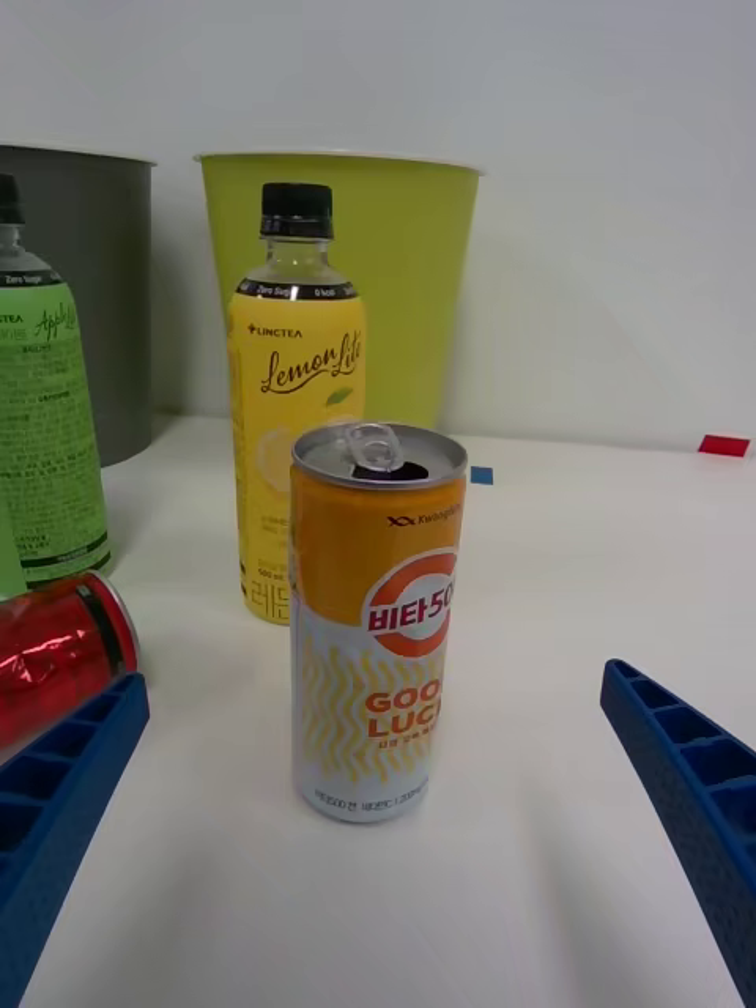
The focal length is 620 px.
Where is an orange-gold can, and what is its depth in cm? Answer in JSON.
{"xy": [374, 533], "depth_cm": 16.4}
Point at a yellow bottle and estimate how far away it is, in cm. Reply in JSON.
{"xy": [295, 340], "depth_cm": 25.6}
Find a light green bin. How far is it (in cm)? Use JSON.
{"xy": [405, 240], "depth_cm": 39.1}
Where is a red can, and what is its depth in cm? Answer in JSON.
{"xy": [51, 652], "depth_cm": 22.7}
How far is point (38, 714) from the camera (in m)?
0.225
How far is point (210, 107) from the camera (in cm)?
50.3
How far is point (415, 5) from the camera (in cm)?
46.4
